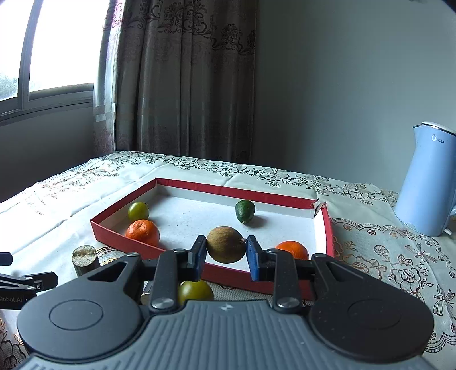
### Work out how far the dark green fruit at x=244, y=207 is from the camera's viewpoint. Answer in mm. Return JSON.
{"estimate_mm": 329}

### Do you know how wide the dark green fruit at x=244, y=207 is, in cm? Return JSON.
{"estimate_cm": 3}

